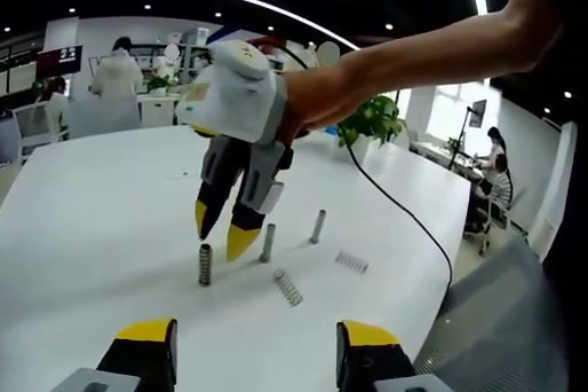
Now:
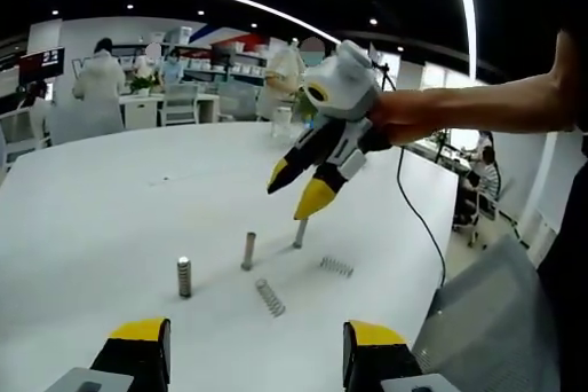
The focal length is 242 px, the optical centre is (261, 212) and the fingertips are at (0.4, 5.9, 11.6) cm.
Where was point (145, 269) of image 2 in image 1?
[163, 258]
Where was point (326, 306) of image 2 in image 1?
[341, 299]
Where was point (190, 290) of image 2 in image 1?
[209, 278]
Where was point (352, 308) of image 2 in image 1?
[363, 303]
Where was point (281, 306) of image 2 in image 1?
[298, 296]
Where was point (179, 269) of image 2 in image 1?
[200, 255]
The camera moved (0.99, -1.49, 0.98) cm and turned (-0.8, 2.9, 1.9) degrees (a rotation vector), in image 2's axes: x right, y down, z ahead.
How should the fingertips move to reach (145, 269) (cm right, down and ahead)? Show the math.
Same point in image 1: (163, 258)
Lens distortion: too large to triangulate
Depth ≈ 29.9 cm
Right of the camera ≈ -15.9 cm
Down from the camera ≈ 7.8 cm
Offset = (right, down, depth) - fingertips = (-15.9, 7.8, 29.9) - (0.4, 5.9, 11.6) = (-16.3, 1.9, 18.3) cm
Would closing now pinch that exact spot? no
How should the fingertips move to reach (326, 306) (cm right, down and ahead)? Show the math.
Same point in image 1: (341, 299)
Lens distortion: small
With the camera's turn undone = (341, 299) rotated by (0.8, -2.9, -1.9) degrees = (330, 291)
Shift in y = 291 - 306 = -15 px
Pixels from centre = 291 - 212 = 79 px
Depth = (focal length × move down - pixels from centre × move ahead) / shift = (242 × (-1.49) - 79 × 0.98) / (-15) = (-360.58 - 77.42) / (-15) = -438 / (-15) = 29.2 cm
Right of the camera ≈ 8.5 cm
Down from the camera ≈ 12.3 cm
Offset = (right, down, depth) - fingertips = (8.5, 12.3, 29.2) - (0.4, 5.9, 11.6) = (8.1, 6.4, 17.6) cm
Would closing now pinch that exact spot? no
